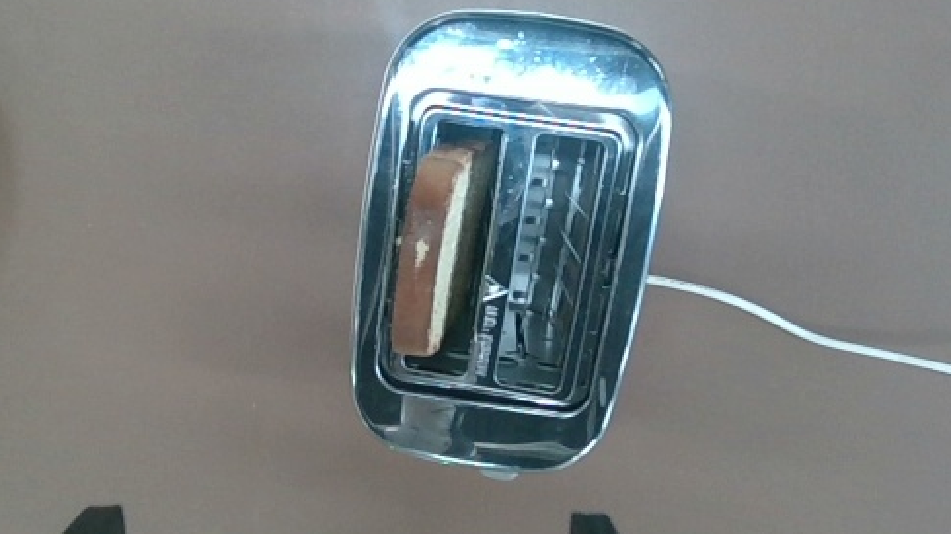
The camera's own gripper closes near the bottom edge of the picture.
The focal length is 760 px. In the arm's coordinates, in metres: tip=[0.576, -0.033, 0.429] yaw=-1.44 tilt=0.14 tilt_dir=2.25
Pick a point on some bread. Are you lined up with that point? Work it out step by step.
Bread: pixel (439, 254)
Where the gripper would land: (426, 301)
Gap right in the picture ≈ 0.006 m
Gap up in the picture ≈ 0.023 m
Picture right, in the arm's axes = (cos(yaw), sin(yaw)) = (cos(-1.44), sin(-1.44)) = (0.130, -0.991)
Picture up, in the arm's axes = (-sin(yaw), cos(yaw)) = (0.991, 0.130)
Move = gap right * picture right + gap up * picture up = 0.006 * (0.130, -0.991) + 0.023 * (0.991, 0.130) = (0.024, -0.003) m
Target = tip + move = (0.576, -0.033) + (0.024, -0.003) = (0.600, -0.036) m
Length of the move = sqrt(0.024^2 + (-0.003)^2) = 0.024 m
Lined up (within 0.02 m)? 0.024 >= 0.02, so no
